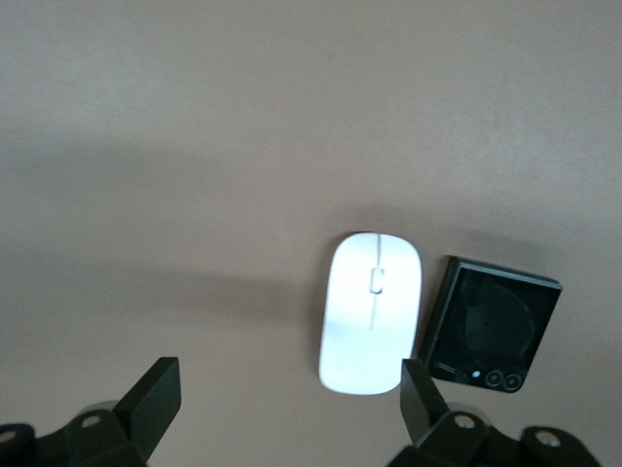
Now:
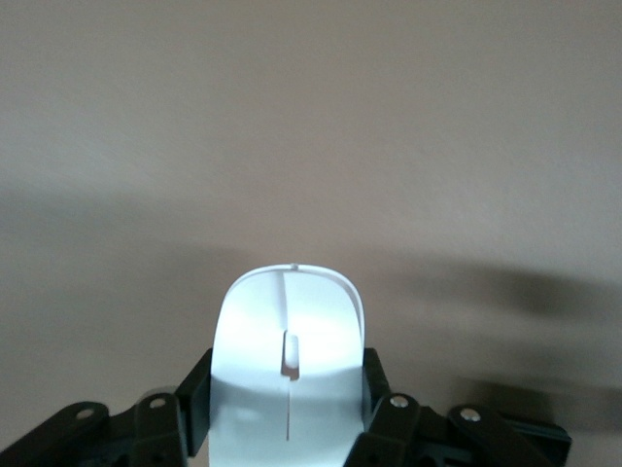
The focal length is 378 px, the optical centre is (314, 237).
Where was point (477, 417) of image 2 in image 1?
on the gripper
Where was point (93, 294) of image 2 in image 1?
[49, 125]
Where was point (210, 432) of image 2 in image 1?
moved
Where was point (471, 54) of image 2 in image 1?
out of view
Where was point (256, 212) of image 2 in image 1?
[228, 30]
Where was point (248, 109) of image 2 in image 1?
out of view
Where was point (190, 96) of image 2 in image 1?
out of view
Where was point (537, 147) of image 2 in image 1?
out of view
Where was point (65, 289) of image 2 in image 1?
[17, 119]
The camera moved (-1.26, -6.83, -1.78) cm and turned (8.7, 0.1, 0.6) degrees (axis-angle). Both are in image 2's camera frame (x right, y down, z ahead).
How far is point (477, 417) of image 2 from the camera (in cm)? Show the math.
Same point in image 1: it moves with the camera, so can't triangulate
Depth by eye: about 10.4 cm
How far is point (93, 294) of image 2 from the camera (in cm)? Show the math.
Same point in image 1: (49, 125)
Lens distortion: small
Corrected for the turn = (49, 125) rotated by (-8.7, -0.1, -0.6) degrees = (56, 188)
Shift in y = 188 - 294 = -106 px
Pixels from centre = 188 - 237 = -49 px
Depth = (focal length * move down - pixels from centre * move ahead) / shift = (378 * (-6.83) - (-49) * (-1.78)) / (-106) = (-2581.74 - 87.22) / (-106) = -2668.96 / (-106) = 25.2 cm
